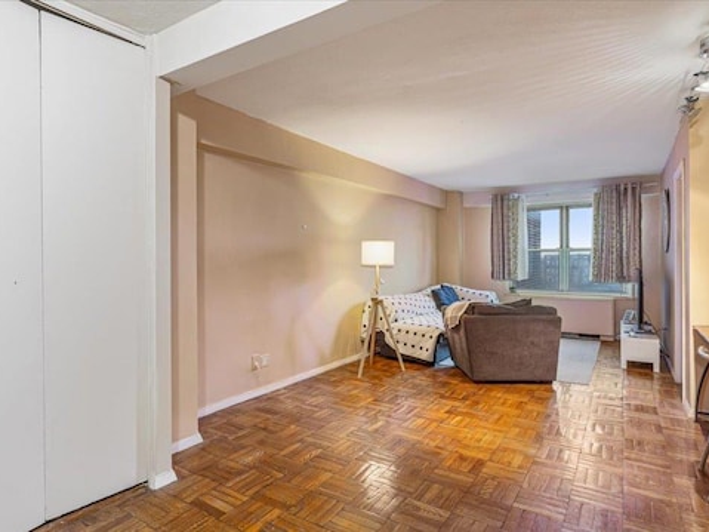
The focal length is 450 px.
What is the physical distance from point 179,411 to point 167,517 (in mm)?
804

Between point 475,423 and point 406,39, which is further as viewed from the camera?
point 475,423

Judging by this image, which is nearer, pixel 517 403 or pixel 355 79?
pixel 355 79

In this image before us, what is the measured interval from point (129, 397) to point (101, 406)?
0.14 m

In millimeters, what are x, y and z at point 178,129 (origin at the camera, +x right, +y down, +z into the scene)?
(-1069, -823, 2651)

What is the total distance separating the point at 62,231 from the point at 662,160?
19.7 feet

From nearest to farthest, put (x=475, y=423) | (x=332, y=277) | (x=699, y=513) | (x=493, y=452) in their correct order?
1. (x=699, y=513)
2. (x=493, y=452)
3. (x=475, y=423)
4. (x=332, y=277)

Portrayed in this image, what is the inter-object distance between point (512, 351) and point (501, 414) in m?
0.94

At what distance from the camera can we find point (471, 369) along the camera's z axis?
175 inches

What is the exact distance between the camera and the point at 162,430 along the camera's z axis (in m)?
2.32

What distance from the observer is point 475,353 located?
14.3ft

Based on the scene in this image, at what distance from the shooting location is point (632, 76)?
287 centimetres

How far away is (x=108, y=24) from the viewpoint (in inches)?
82.1

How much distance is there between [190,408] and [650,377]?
4.39 meters

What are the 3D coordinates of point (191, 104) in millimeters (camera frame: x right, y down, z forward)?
(-1088, -1073, 2923)

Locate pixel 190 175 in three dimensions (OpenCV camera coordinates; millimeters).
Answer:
(-1024, -561, 2727)

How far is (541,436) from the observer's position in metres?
3.10

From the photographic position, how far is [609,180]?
6.58 m

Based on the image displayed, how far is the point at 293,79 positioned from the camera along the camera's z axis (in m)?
2.80

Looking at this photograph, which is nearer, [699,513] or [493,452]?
[699,513]

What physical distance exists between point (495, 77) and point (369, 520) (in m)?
2.56

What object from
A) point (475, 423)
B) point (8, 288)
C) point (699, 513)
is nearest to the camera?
point (8, 288)

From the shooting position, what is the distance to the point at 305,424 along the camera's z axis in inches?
127
